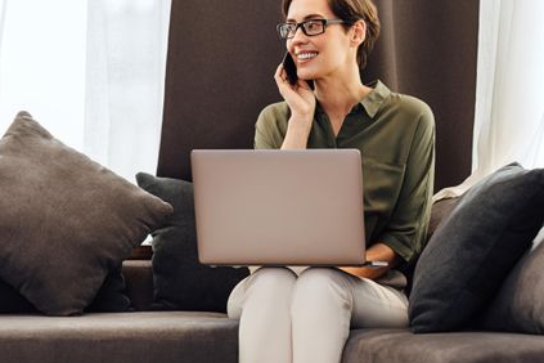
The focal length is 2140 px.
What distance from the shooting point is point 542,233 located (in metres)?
5.16

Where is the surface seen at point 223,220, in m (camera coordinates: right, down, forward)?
(-0.11, 0.09, 5.04)

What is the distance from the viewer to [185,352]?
17.3 feet

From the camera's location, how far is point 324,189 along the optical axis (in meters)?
4.98

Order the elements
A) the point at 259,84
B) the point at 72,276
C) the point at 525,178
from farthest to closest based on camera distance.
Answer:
the point at 259,84 → the point at 72,276 → the point at 525,178

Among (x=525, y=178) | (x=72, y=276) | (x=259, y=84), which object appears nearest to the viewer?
(x=525, y=178)

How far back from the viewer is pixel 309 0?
6.26 meters

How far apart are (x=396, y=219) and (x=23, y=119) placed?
4.19 feet

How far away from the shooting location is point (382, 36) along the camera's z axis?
7.12 metres

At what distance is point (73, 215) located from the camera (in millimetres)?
6089

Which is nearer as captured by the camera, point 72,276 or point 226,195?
point 226,195

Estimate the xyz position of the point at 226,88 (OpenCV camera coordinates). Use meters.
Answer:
(-0.15, -0.31, 7.05)

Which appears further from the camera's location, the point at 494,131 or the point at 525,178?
the point at 494,131

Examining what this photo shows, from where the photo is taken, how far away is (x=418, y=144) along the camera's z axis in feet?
19.7

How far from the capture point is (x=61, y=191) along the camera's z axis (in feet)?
20.2

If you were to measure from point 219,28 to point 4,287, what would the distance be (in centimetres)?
143

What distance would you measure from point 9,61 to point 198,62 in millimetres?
615

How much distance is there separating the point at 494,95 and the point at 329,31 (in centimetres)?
94

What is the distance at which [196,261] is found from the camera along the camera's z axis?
6.33 meters

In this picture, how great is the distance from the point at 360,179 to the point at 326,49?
1.26 meters

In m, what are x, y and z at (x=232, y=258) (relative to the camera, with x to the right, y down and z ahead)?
(-0.09, 0.18, 5.05)

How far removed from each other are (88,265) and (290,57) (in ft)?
3.09

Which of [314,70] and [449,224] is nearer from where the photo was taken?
[449,224]
